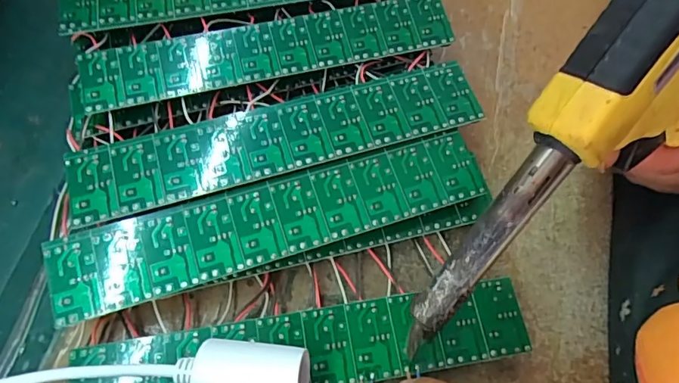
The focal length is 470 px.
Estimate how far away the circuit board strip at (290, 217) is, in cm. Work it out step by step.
Edge pixels: (48, 286), (475, 160)
Real size: about 20.9 cm
Apparent size = sqrt((475 - 48)^2 + (286 - 160)^2) = 445 px
Depth = focal length * real size / apparent size = 470 * 20.9 / 445 = 22.1 cm
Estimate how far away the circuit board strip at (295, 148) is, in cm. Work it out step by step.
Edge pixels: (68, 193), (469, 87)
Real size: about 20.5 cm
Apparent size = sqrt((469 - 68)^2 + (193 - 87)^2) = 415 px
Depth = focal length * real size / apparent size = 470 * 20.5 / 415 = 23.2 cm
